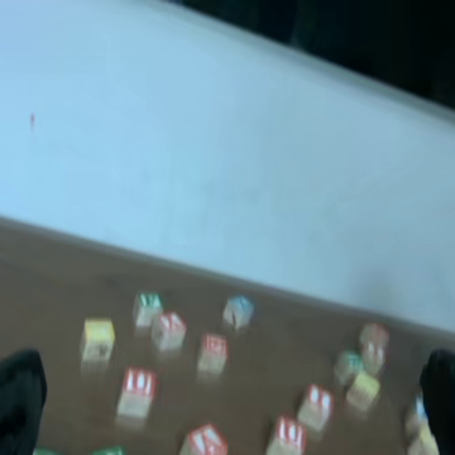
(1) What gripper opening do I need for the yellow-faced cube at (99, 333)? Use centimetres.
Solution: Roughly 3.3 centimetres.
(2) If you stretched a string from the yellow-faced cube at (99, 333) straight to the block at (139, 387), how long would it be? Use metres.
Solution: Estimated: 0.085 metres.
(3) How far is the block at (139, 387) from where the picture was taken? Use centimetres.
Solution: Looks like 40.4 centimetres.
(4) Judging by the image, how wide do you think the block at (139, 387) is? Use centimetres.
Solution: 3.2 centimetres or so.
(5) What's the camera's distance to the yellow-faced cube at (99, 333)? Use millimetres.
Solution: Estimated at 453 millimetres.
